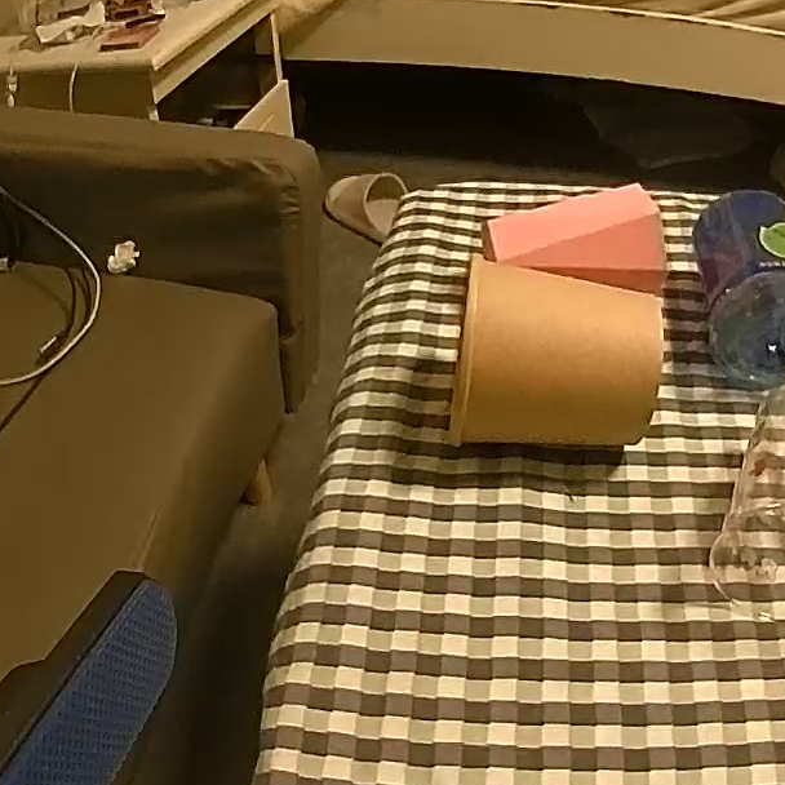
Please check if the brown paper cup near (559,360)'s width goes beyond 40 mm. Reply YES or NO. YES
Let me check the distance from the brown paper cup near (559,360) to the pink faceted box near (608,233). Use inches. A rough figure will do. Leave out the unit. 5
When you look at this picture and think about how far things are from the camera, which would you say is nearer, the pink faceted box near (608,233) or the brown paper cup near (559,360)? brown paper cup
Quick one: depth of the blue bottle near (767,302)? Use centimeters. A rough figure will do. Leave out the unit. 39
